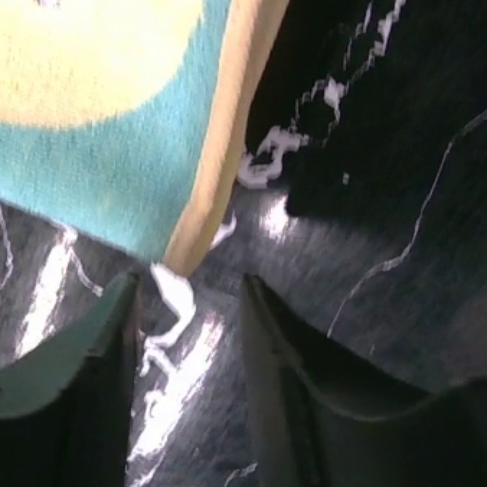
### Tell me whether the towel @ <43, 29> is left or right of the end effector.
left

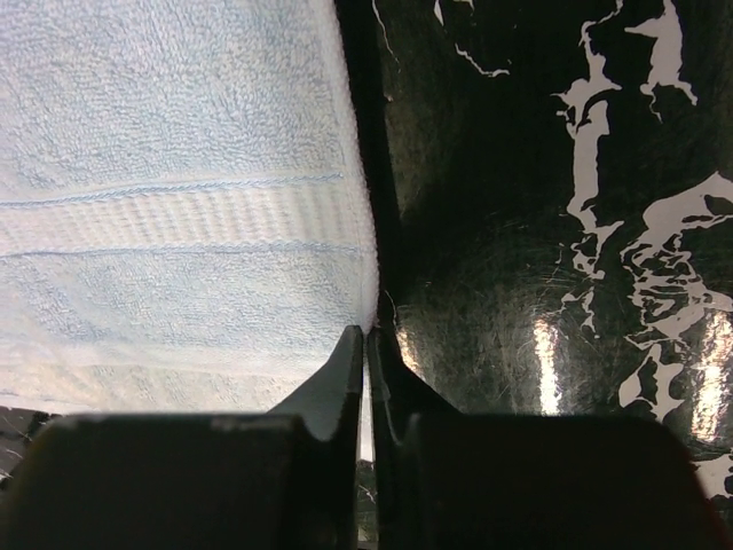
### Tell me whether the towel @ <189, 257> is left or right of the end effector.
left

